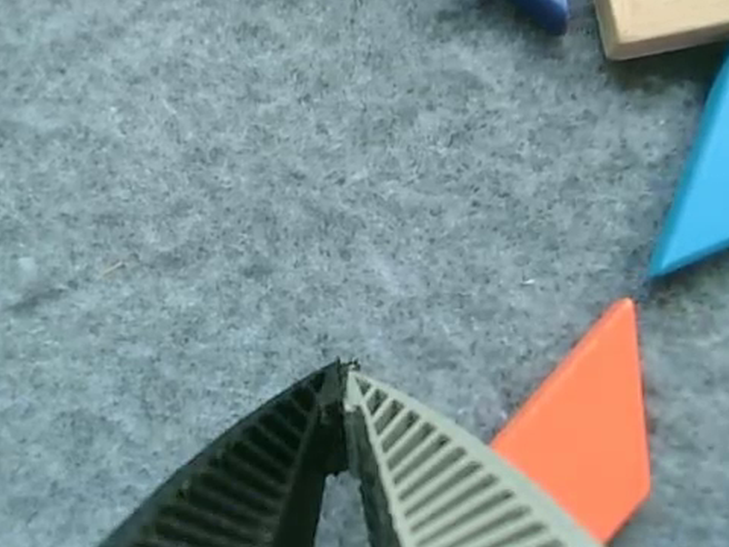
range to the spot at pixel <76, 427> (centimetres) = 13.6
sensor-to-spot at pixel <711, 407> distance (centimetres) = 12.6
the spot at pixel <488, 23> depth from viewpoint (centimetres) = 13.6
